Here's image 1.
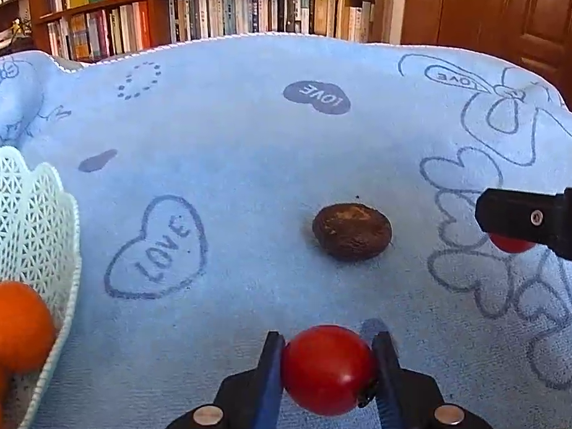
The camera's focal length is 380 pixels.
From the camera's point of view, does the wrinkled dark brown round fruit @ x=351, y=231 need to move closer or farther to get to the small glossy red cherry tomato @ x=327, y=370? closer
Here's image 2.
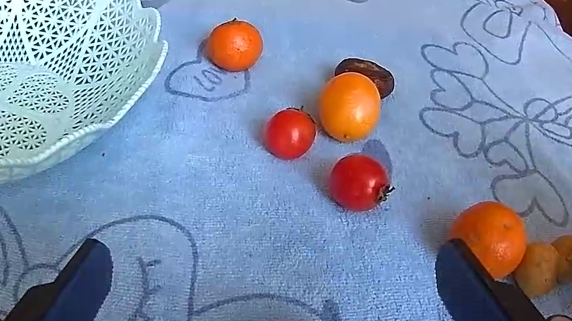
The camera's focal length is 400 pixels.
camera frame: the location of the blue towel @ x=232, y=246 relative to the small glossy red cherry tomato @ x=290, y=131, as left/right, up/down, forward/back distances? left: 0.028 metres, then down: 0.051 metres, then back: 0.039 metres
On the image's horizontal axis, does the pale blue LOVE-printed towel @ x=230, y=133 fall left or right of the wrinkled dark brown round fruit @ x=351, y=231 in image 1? left
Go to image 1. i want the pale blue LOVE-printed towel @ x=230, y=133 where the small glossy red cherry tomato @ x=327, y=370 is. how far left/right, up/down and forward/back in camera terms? right: 0.077 metres, then down: 0.127 metres, then back: 0.187 metres
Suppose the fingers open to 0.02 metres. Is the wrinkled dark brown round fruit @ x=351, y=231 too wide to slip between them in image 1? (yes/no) yes
